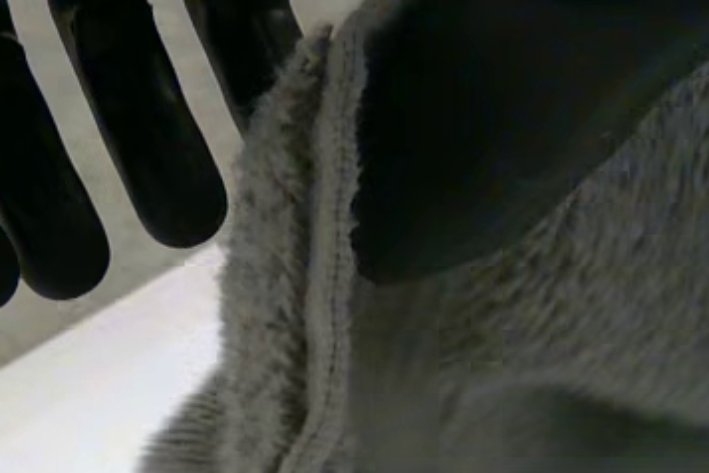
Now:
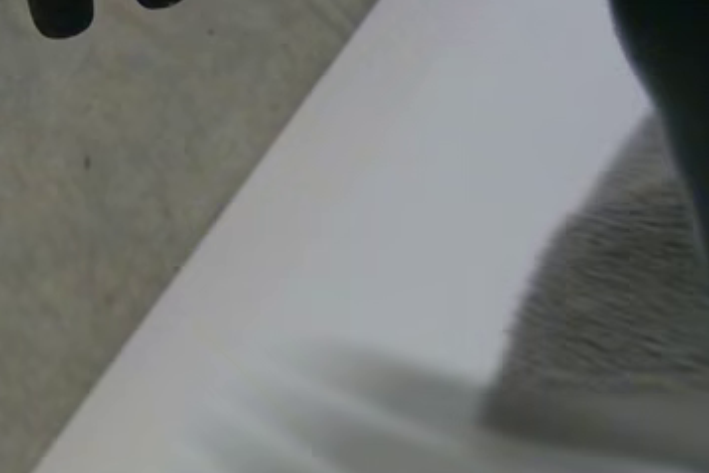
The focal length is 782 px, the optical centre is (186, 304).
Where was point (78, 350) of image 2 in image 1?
[9, 328]
